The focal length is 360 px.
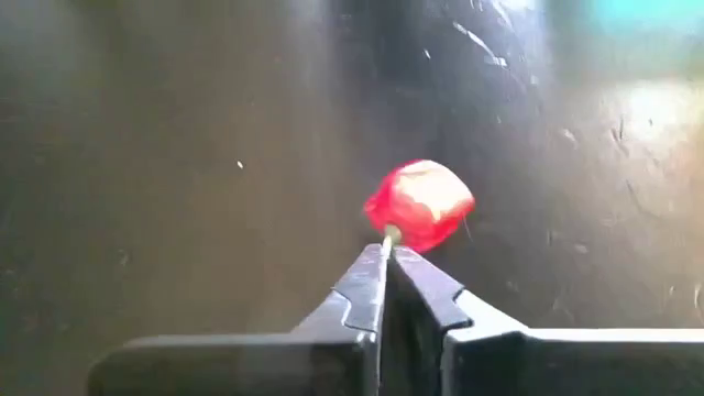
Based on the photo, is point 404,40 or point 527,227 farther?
point 404,40

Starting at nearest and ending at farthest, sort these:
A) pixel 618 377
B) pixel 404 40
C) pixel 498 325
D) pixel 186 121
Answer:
pixel 618 377, pixel 498 325, pixel 186 121, pixel 404 40

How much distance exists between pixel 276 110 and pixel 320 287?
0.268 ft

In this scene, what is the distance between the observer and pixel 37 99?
163mm

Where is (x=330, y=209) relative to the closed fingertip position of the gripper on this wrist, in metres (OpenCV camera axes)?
(-0.021, -0.015, 0.031)

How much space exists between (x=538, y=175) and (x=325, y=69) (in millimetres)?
106

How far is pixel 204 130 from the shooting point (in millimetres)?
156

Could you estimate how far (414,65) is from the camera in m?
0.17

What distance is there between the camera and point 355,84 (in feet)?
0.55

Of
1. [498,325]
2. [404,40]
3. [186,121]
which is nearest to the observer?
[498,325]

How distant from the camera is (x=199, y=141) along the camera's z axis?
6.05 inches

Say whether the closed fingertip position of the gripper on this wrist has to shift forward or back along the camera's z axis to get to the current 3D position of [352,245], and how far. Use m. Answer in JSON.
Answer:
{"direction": "forward", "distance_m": 0.025}

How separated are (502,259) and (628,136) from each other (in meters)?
0.09

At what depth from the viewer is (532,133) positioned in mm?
155

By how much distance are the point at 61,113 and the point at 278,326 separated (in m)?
0.14

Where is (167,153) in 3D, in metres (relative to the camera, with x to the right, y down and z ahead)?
(-0.081, -0.019, 0.151)

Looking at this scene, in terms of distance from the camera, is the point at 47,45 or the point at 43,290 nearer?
the point at 43,290

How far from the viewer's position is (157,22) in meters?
0.18

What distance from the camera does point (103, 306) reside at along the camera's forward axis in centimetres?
12.4

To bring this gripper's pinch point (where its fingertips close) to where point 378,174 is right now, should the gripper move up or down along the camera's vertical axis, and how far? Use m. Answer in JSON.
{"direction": "up", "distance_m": 0.029}

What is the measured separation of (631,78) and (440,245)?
12.9 centimetres

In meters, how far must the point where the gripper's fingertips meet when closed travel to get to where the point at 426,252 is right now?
0.03

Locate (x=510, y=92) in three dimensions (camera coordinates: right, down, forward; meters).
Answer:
(0.070, -0.049, 0.164)

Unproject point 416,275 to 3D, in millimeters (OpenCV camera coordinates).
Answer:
(13, 17, 82)

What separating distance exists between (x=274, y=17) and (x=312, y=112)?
0.07 m

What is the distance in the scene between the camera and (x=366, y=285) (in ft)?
0.25

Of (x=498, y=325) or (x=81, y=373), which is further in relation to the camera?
(x=81, y=373)
